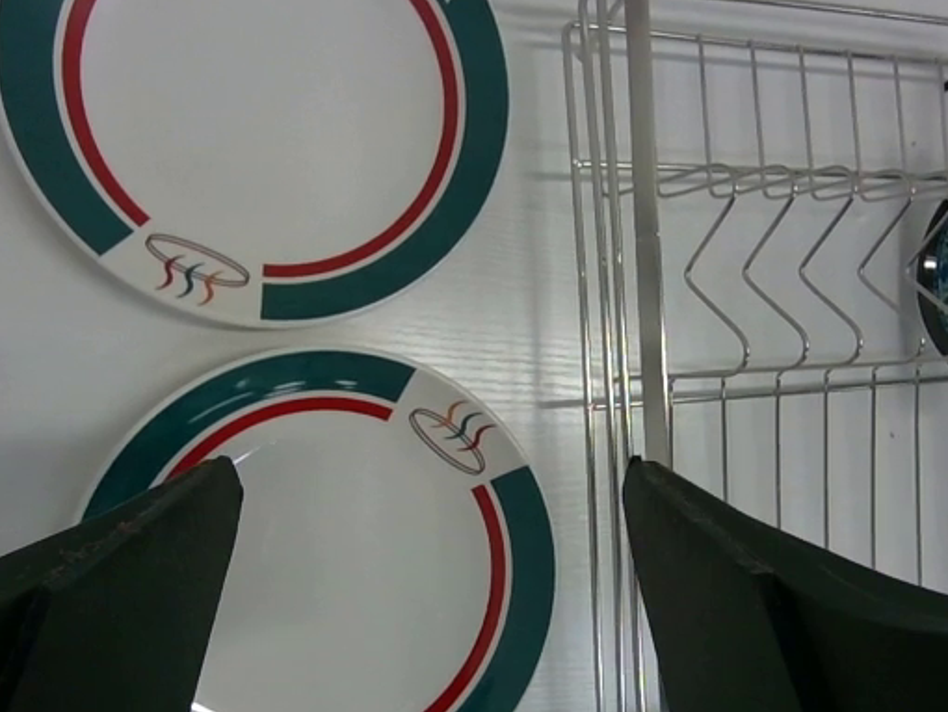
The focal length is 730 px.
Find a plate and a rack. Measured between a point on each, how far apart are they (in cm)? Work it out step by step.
Plate: at (261, 123), depth ~ 30.2 cm
Rack: at (770, 142), depth ~ 37.9 cm
Offset in the image plane ~ 24.6 cm
Depth offset = 37.9 - 30.2 = 7.7 cm
Total distance = sqrt(offset in the image plane**2 + depth offset**2) = sqrt(24.6**2 + 7.7**2) = 25.8 cm
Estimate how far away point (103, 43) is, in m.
0.282
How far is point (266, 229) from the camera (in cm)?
30.1
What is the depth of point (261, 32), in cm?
30.2
